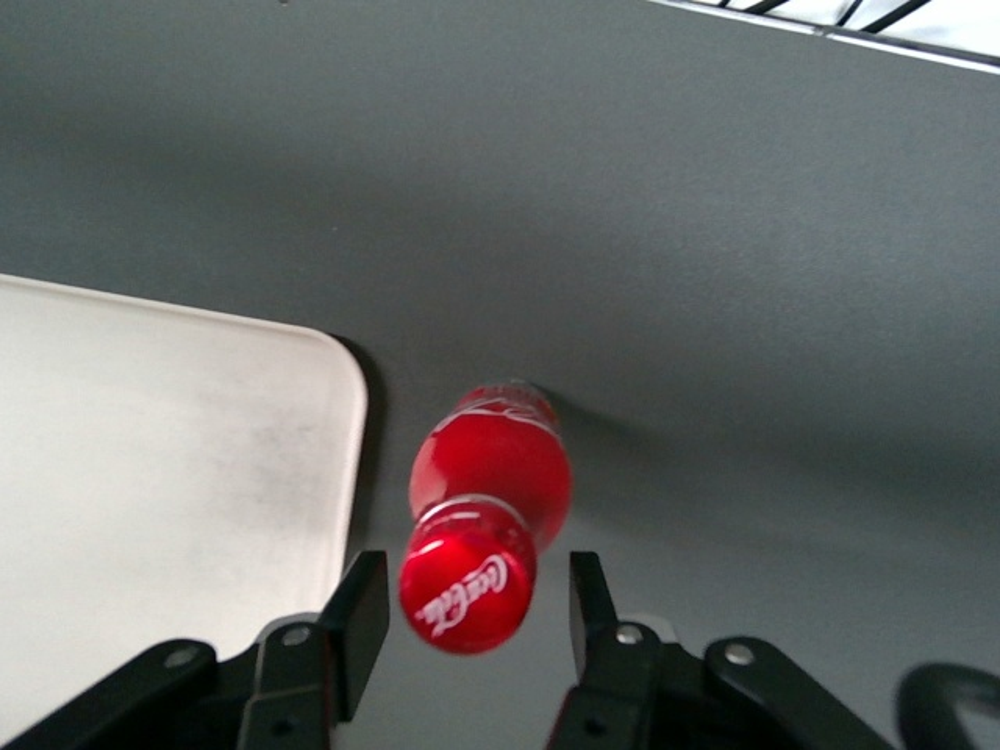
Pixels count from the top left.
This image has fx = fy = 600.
Which side should I shove the tray seen at (157, 453) from, right or left, so it slides out of the frame across the closer side edge?
Right.
Measuring distance in pixels from the image's bottom edge, which of the cap seen at (466, 591) or the bottle seen at (492, 461) is closer?
The cap.
